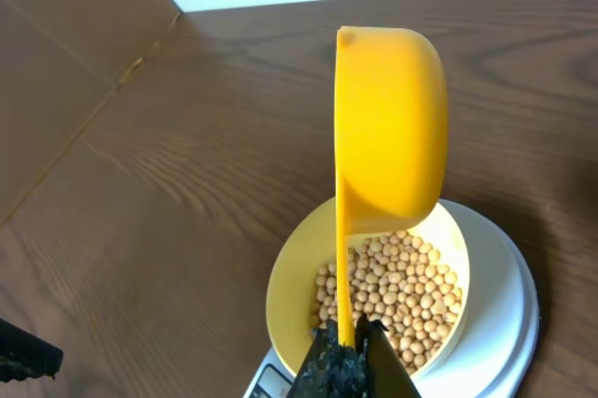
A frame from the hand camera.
Measured in the wrist cam image, the yellow scoop's vertical distance from the end effector's aim line is 5 centimetres up.
Along the tool axis, the yellow scoop sits beyond the tool tip by 3 centimetres.
To reach the yellow scoop, the hand has to go right.
